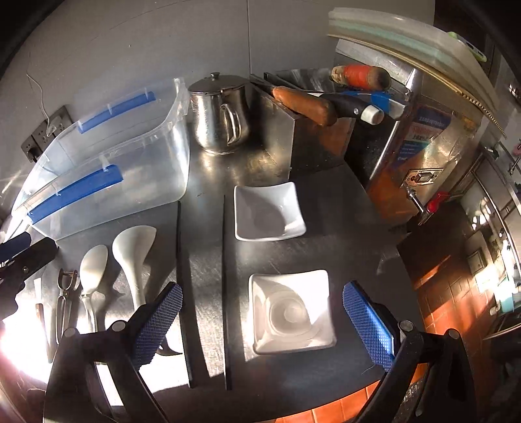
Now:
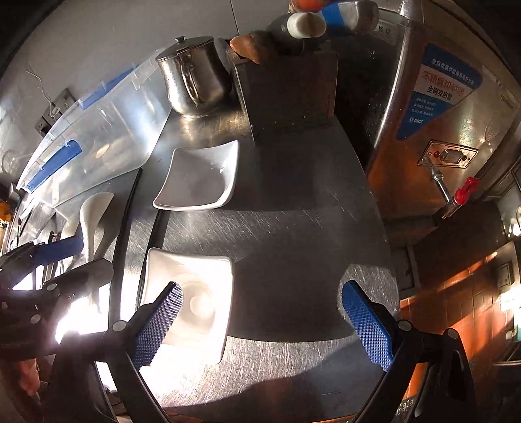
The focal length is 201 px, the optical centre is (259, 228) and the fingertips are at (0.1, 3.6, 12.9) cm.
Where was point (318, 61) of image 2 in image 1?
[345, 120]
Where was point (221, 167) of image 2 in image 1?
[280, 204]
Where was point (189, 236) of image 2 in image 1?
[263, 261]
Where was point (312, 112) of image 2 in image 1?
[331, 157]
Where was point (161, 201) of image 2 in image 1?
[238, 234]
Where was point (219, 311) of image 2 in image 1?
[314, 312]
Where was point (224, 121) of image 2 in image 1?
[254, 160]
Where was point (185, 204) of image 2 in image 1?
[264, 235]
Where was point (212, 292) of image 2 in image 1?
[301, 300]
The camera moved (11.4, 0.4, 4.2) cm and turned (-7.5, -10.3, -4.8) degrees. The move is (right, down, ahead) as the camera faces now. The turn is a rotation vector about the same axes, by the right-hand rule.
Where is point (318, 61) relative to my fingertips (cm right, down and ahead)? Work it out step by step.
Same point in image 1: (345, 120)
Lens distortion: too large to triangulate
Depth ≈ 15.1 cm
Right of the camera ≈ 6.3 cm
Down from the camera ≈ -17.8 cm
From the fingertips = (right, down, depth) - fingertips = (6.3, -17.8, 15.1) - (0.1, 3.6, 12.9) = (6.2, -21.4, 2.2) cm
Would the fingertips close on that exact spot? no
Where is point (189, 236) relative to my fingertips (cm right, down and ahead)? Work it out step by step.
Same point in image 1: (263, 261)
Lens distortion: small
With the camera's turn undone = (263, 261) rotated by (7.5, 10.3, 4.8) degrees = (298, 236)
Disparity in x = 298 - 189 = 109 px
Pixels from centre = 298 - 259 = 39 px
Depth = (focal length × move right - pixels from centre × move ahead) / disparity = (201 × 11.4 - 39 × 4.2) / 109 = (2291.4 - 163.8) / 109 = 2127.6 / 109 = 19.5 cm
Right of the camera ≈ -7.1 cm
Down from the camera ≈ 0.7 cm
From the fingertips = (right, down, depth) - fingertips = (-7.1, 0.7, 19.5) - (0.1, 3.6, 12.9) = (-7.2, -2.9, 6.6) cm
Would the fingertips close on that exact spot? no
